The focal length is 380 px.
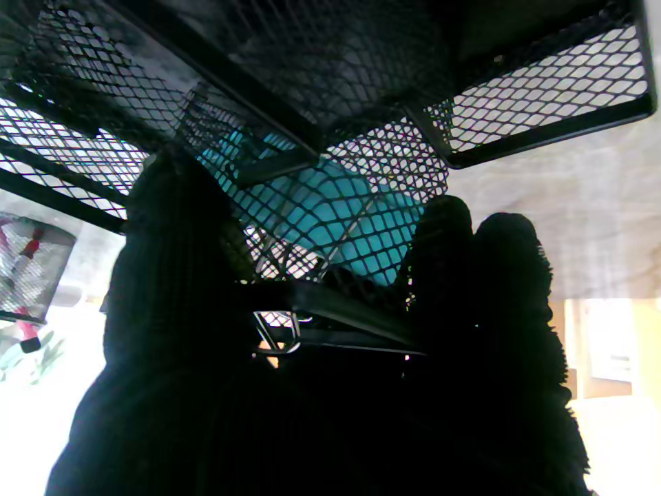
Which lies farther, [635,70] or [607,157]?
[607,157]

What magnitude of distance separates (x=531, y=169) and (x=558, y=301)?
23.4 cm

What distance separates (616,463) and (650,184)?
22.6 centimetres

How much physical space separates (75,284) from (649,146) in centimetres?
89.2

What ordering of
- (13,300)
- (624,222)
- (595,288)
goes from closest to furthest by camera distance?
(624,222) → (595,288) → (13,300)

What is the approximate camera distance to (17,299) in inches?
15.07

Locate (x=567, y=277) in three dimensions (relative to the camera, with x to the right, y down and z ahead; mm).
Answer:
(193, 24, 292)

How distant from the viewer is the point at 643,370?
28.7cm

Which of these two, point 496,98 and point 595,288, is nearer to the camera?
point 496,98

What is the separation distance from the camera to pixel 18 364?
37.12 inches

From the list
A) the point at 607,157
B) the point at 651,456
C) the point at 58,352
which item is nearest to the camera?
the point at 607,157

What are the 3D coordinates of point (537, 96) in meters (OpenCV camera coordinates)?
(0.076, -0.056, 0.133)

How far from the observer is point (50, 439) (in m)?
0.74

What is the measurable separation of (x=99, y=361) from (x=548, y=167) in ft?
2.95

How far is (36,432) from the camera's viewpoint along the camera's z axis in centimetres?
77.6

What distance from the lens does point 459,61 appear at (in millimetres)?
125

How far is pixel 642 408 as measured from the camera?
0.901ft

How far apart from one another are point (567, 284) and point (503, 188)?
6.80 inches

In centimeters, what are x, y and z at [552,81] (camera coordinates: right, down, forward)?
(7.8, -5.8, 12.6)

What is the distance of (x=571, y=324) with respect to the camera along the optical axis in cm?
33.4

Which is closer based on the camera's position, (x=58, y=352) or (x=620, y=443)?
(x=620, y=443)

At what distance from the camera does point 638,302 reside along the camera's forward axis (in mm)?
316

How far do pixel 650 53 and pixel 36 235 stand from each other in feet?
1.63
